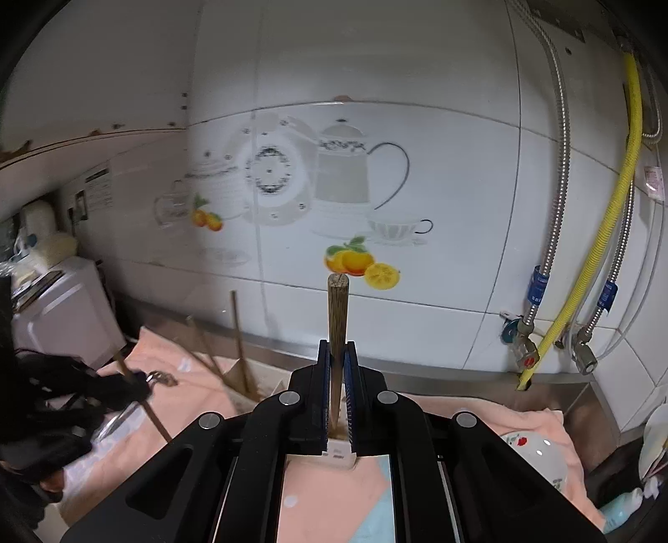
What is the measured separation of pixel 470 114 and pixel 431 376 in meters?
0.364

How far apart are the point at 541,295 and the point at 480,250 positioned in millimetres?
101

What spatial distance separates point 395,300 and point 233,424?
29.4cm

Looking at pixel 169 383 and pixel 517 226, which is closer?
pixel 517 226

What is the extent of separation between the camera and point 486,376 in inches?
13.53

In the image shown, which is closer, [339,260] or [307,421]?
[307,421]

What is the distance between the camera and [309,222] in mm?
321

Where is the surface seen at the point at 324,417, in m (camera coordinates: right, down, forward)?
(-0.003, 0.041, 0.072)

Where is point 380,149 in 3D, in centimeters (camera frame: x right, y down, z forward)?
(5.4, -15.2, 25.9)

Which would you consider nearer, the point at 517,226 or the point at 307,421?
the point at 307,421

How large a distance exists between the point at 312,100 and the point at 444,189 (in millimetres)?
188

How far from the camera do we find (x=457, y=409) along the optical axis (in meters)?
0.358

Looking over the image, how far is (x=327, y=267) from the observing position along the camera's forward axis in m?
0.344

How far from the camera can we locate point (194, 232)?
1.228ft

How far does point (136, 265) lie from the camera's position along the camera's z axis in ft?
1.510

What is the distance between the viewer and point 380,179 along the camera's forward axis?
275 mm

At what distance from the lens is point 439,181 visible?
0.258m
